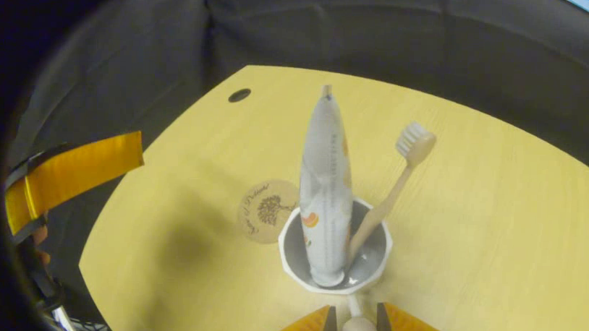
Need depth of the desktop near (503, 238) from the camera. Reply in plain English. Relative to the camera, the desktop near (503, 238) sits at a depth of 0.180 metres.
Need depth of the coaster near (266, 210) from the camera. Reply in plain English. Relative to the camera, the coaster near (266, 210) sits at a depth of 0.298 metres.
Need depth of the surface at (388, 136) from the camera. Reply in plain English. Relative to the camera, the surface at (388, 136) sits at a depth of 0.336 metres.
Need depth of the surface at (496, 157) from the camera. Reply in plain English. Relative to the camera, the surface at (496, 157) sits at a depth of 0.258 metres.
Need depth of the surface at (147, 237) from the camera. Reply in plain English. Relative to the camera, the surface at (147, 237) sits at a depth of 0.344 metres.
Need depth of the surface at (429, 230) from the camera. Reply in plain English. Relative to the camera, the surface at (429, 230) sits at a depth of 0.221 metres.
